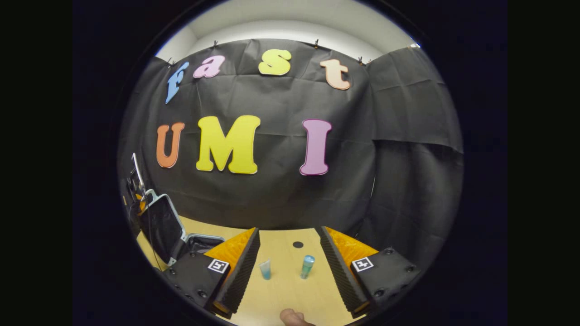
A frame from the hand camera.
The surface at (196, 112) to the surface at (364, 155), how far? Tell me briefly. approx 107.9 centimetres
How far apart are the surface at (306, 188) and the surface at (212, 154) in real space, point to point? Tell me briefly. It's about 54.5 centimetres.
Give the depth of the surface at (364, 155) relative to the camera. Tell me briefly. 84.0 centimetres or so.
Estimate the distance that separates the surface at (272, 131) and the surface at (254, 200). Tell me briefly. My estimate is 41.7 centimetres.
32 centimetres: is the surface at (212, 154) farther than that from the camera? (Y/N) Y
